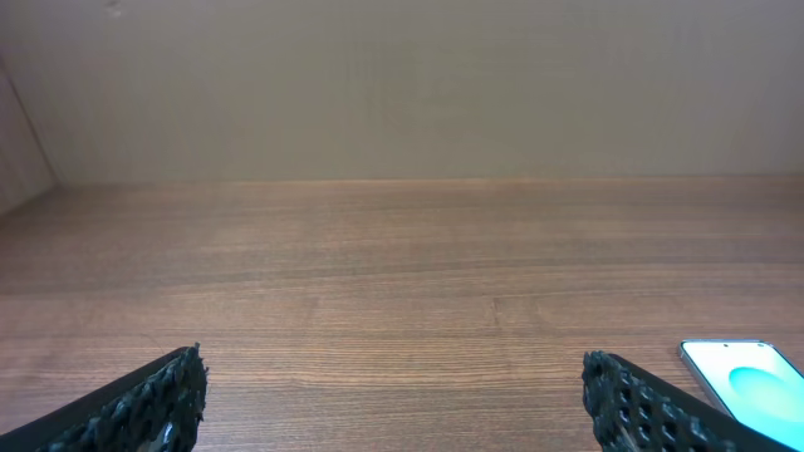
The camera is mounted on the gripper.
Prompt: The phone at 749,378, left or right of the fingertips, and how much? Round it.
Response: 25 cm to the right

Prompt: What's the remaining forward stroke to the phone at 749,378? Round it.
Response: 14 cm

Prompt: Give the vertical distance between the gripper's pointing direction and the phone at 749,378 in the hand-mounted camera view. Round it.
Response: 15 cm down

